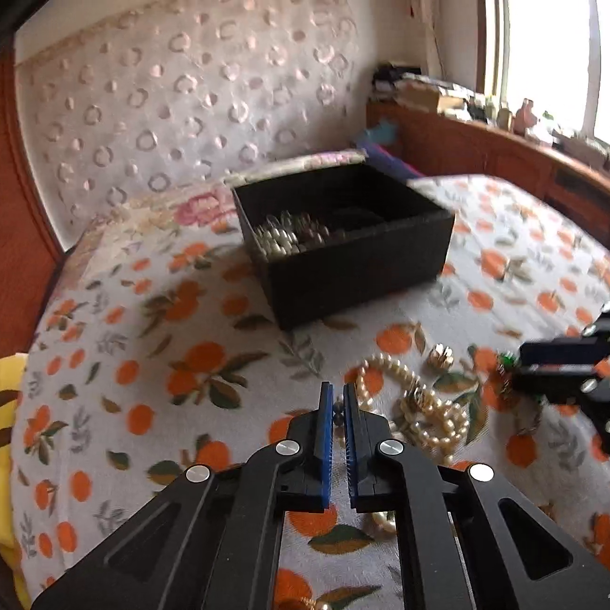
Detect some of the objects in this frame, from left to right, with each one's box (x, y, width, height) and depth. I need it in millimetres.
- black box: [234, 164, 221, 166], 163 mm
- silver beaded jewelry: [254, 211, 76, 49], 211 mm

